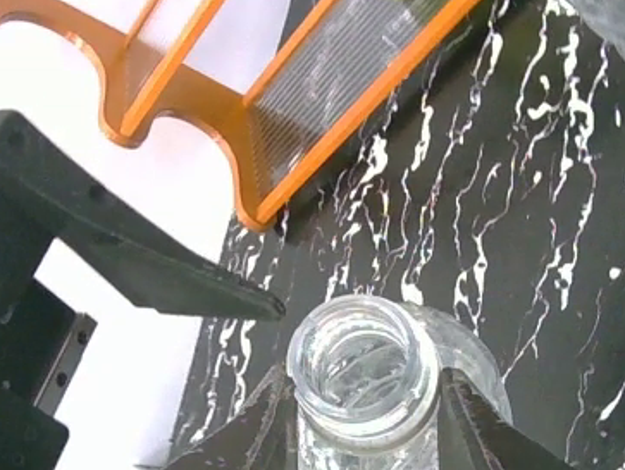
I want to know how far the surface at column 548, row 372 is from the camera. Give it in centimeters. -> I'd say 36.5 centimeters.
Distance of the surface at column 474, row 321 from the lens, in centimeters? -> The depth is 42.3 centimeters.
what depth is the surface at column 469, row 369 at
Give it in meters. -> The surface at column 469, row 369 sits about 0.170 meters away.
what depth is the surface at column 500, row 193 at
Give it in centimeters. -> Approximately 44.1 centimeters.
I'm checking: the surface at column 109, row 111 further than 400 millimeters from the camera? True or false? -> True.
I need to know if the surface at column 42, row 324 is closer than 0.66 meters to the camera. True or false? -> True.
